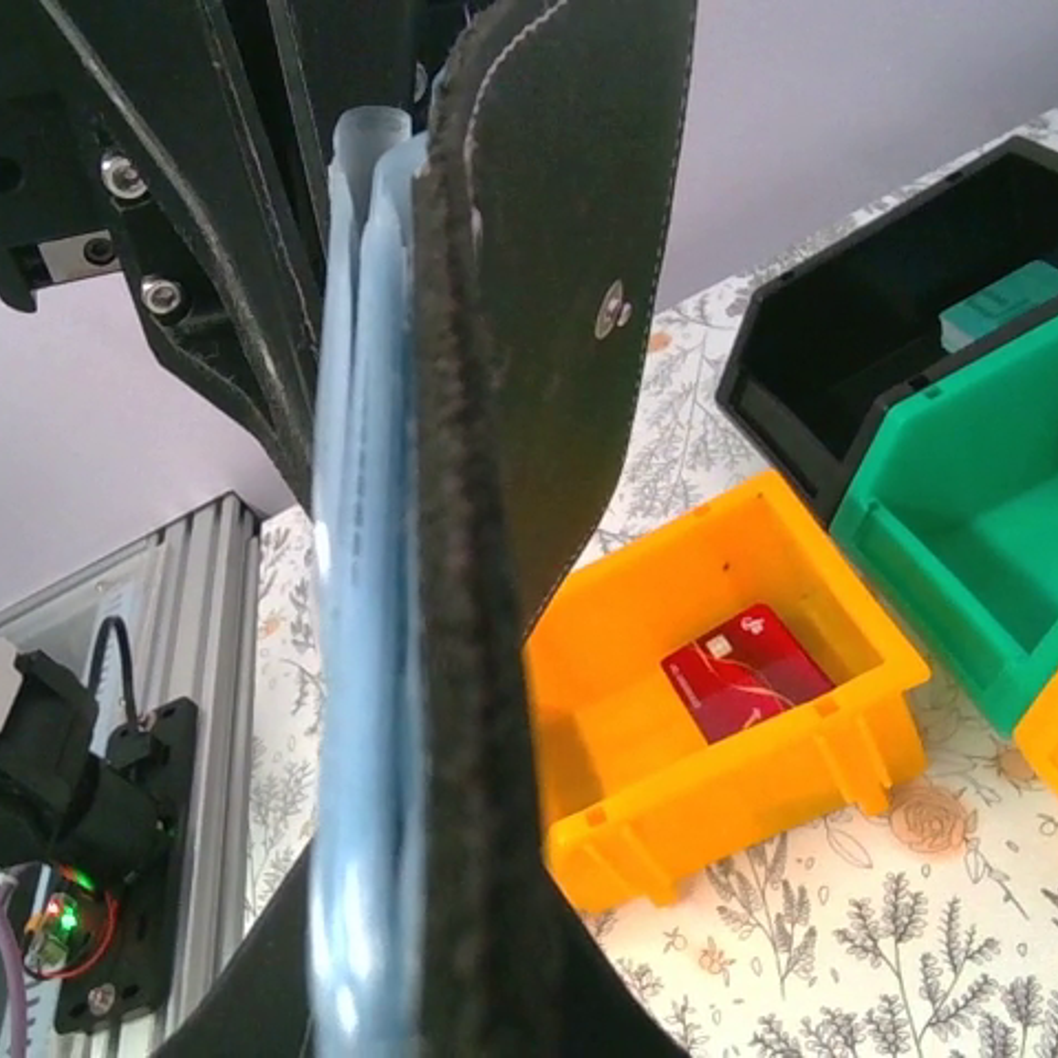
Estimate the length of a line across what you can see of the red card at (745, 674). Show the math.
True size ≈ 5.4 cm
Opposite edges: (688, 708), (799, 643)
Apparent size = √((799 - 688)² + (708 - 643)²) = 129 px
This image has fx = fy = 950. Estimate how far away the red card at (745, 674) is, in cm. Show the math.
Distance = focal length · true size / apparent size = 950 · 5.4 / 129 = 39.8 cm
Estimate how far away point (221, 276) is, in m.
0.109
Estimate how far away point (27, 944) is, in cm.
52.7
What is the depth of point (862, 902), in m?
0.348
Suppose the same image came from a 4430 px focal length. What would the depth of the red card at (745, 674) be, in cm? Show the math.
Distance = focal length · true size / apparent size = 4430 · 5.4 / 129 = 185.4 cm
